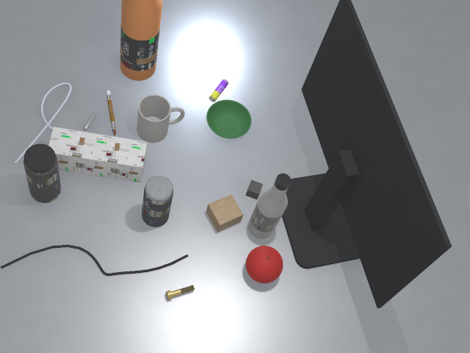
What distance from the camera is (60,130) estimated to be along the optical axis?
151.7cm

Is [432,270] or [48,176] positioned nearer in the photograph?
[48,176]

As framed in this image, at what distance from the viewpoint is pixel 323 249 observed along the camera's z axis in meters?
1.558

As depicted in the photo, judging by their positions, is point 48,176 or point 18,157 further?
point 18,157

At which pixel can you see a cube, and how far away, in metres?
(254,190), 1.578 metres

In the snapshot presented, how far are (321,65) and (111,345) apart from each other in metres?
0.713

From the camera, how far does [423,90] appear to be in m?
1.832

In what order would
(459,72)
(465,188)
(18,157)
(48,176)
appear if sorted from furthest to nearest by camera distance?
1. (459,72)
2. (465,188)
3. (18,157)
4. (48,176)

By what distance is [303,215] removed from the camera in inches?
62.57

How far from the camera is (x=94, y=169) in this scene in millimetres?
1536

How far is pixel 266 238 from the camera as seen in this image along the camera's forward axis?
5.113 ft

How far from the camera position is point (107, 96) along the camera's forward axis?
1653 millimetres

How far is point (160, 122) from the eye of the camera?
5.090 feet

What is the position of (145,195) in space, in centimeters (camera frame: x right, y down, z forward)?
(-18.4, 4.0, 142.6)

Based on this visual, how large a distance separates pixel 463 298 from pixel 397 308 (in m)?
0.163

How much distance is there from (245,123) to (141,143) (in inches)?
10.94

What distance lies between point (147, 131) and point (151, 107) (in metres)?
0.068

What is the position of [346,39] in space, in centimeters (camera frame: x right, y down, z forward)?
(21.1, -25.9, 131.8)

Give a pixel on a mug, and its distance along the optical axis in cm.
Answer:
[156, 112], 163.5 cm
